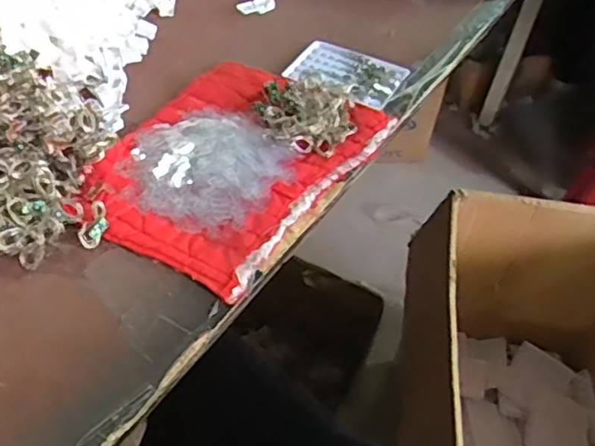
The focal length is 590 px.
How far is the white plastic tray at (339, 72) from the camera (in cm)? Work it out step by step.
Endpoints: (298, 55), (397, 91)
Actual span ≈ 13.0 cm
Span in the image = sqrt((397 - 298)^2 + (91 - 55)^2) = 105 px
Distance = focal length * actual span / span in the image = 590 * 13.0 / 105 = 73.0 cm
